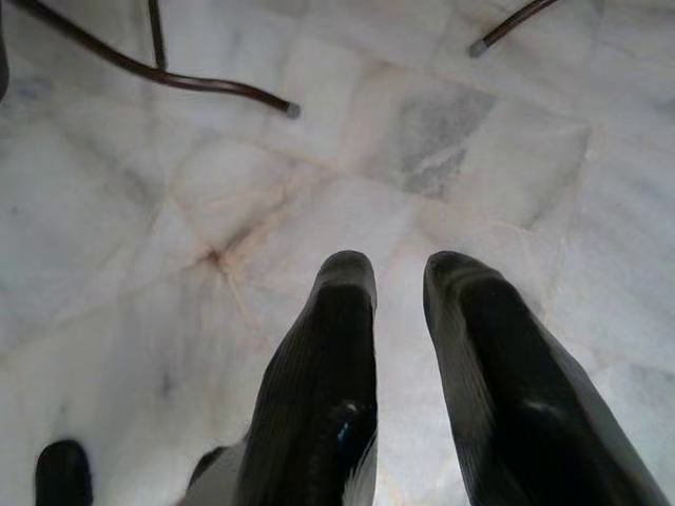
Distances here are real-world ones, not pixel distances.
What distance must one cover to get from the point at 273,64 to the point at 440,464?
76.0 centimetres

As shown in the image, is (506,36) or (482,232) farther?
(506,36)

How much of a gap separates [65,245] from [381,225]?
548mm

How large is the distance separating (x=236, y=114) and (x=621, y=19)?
31.47 inches

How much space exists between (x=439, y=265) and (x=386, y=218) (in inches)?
25.51

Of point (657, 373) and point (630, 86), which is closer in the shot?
point (657, 373)

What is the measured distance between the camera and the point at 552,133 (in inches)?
31.66

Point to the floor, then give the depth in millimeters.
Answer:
(158,212), 742 millimeters

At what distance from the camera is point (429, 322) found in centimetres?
9.2

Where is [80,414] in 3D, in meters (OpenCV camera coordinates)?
(-0.389, 0.249, 0.639)

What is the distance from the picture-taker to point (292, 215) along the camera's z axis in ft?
2.405

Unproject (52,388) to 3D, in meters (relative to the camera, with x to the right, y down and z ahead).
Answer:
(-0.440, 0.213, 0.649)

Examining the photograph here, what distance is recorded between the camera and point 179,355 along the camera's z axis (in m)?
0.664

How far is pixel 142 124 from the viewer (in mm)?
813

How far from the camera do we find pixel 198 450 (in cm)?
62.6

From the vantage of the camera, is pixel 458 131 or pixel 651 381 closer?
pixel 651 381

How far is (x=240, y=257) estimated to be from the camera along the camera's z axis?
27.97 inches

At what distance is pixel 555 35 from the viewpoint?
86.3 cm
